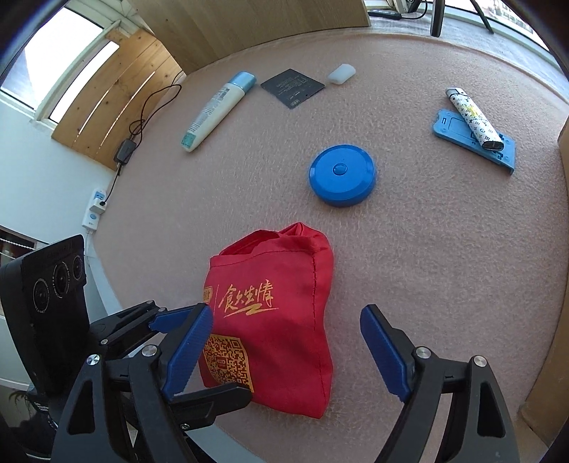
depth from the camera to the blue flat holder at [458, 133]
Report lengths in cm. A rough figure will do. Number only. 12
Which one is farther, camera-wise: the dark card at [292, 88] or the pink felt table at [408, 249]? dark card
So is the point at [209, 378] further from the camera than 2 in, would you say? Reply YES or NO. YES.
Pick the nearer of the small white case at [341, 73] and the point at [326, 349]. point at [326, 349]
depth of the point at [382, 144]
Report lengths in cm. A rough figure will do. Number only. 15
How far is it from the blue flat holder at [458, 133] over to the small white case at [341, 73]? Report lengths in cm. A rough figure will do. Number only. 14
